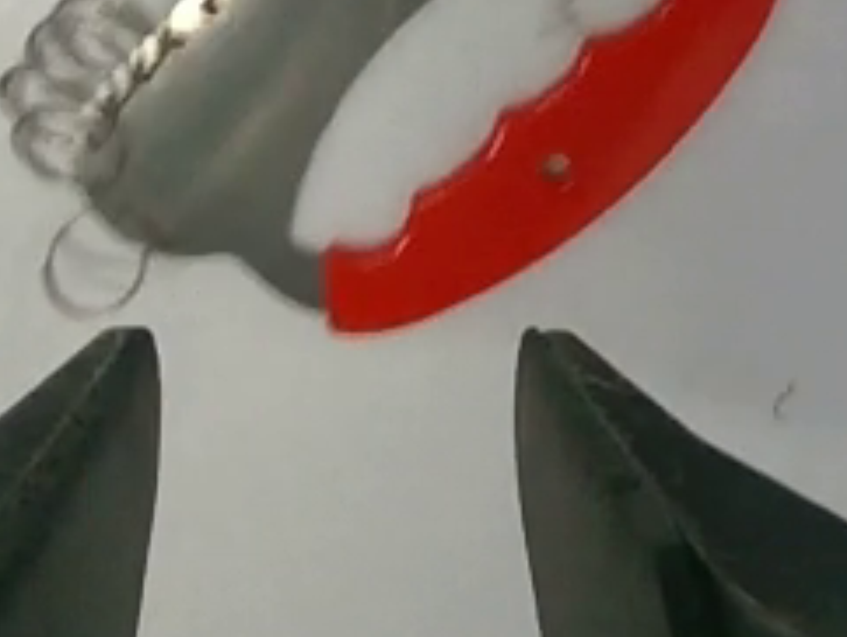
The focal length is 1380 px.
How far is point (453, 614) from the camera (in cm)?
33.0
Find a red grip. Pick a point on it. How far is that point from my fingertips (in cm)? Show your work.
Where the fingertips would meet: at (332, 351), depth ≈ 14.9 cm
Red grip: at (572, 148), depth ≈ 27.7 cm
Ahead = object depth - fingertip depth = 27.7 - 14.9 = 12.8 cm
Right of the fingertips ≈ 4.5 cm
Down from the fingertips ≈ -2.4 cm
Total distance = √(ahead² + right² + down²) = √(12.8² + 4.5² + (-2.4)²) = 13.8 cm
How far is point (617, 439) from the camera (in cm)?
10.5
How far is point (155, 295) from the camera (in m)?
0.299
